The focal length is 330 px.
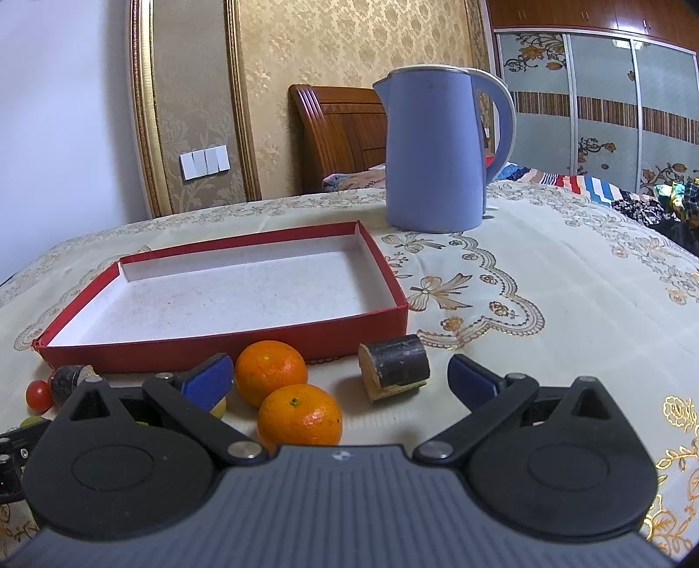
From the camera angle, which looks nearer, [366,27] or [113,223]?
[113,223]

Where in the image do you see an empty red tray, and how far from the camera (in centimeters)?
(251,295), 30.7 centimeters

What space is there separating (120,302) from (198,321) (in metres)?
0.136

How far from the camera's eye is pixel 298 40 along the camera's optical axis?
1.122 m

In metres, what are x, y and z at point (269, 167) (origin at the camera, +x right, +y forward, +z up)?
(-0.283, 1.213, 0.436)

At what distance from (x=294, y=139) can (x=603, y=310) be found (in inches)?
50.23

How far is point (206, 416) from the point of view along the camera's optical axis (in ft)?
0.220

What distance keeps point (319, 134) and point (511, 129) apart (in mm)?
948

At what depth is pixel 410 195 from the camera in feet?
1.400

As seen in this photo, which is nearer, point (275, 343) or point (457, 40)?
point (275, 343)

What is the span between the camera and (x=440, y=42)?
1797 millimetres

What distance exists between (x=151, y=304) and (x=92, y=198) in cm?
82.9

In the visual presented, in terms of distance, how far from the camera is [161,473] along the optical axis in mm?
44

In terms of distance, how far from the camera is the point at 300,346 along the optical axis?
0.209 m

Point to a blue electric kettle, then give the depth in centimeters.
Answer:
[437,149], 38.9 centimeters

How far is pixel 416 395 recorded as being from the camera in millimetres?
181

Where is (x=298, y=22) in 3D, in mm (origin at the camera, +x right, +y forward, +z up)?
(-189, 1087, 1111)

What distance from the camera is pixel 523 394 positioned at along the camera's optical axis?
0.074 metres

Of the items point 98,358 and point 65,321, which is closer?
point 98,358
